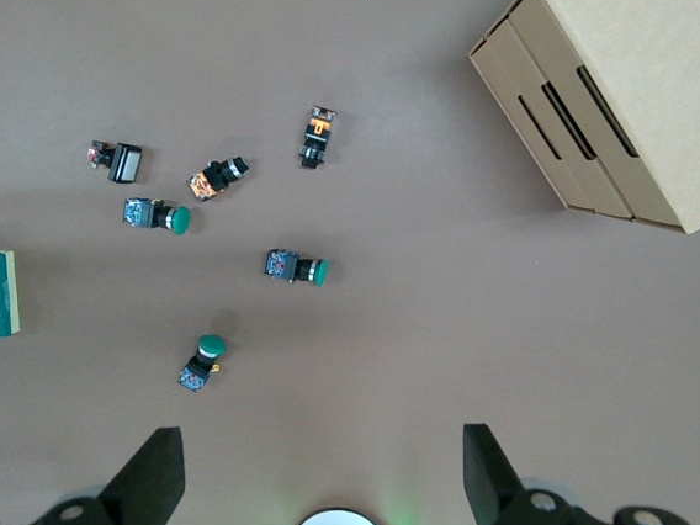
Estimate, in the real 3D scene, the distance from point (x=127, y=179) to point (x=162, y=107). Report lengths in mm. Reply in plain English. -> 105 millimeters
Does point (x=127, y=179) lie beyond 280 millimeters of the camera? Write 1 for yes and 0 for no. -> 1
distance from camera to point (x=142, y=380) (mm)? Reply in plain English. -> I'd say 708 millimeters.
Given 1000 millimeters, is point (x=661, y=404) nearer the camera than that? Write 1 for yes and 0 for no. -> 1
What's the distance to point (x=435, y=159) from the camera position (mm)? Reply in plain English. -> Around 630 millimeters.
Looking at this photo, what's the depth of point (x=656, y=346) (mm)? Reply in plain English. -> It's about 670 millimeters away.
